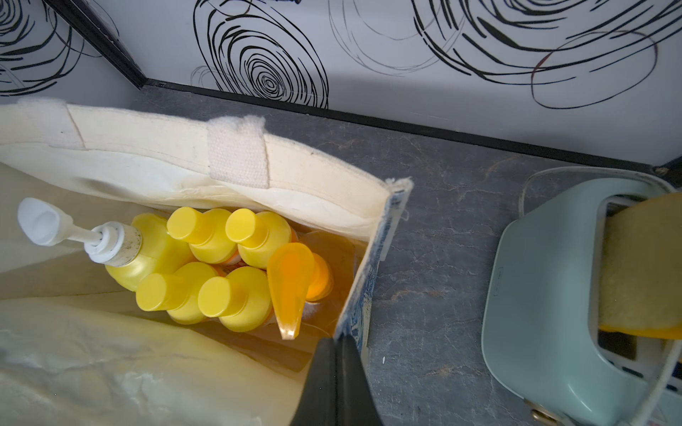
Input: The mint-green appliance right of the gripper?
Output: yes
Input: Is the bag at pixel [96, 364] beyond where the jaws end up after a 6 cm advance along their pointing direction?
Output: no
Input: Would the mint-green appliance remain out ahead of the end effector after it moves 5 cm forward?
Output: yes
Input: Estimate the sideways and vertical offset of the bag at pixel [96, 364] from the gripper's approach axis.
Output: 17.0 cm to the left; 7.8 cm down
